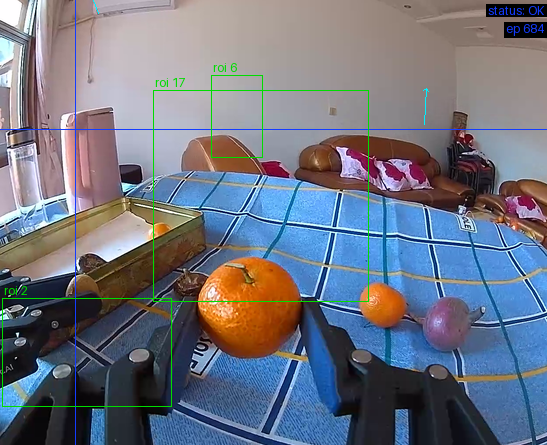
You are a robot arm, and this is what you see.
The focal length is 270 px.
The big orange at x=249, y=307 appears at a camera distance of 0.10 m.
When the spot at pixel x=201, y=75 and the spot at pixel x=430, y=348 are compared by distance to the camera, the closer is the spot at pixel x=430, y=348.
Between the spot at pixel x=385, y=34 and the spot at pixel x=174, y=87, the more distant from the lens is the spot at pixel x=385, y=34.
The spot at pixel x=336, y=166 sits 2.49 m from the camera.
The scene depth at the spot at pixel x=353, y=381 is 0.07 m.
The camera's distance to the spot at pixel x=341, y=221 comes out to 0.40 m.
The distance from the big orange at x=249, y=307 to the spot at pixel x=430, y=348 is 0.20 m.
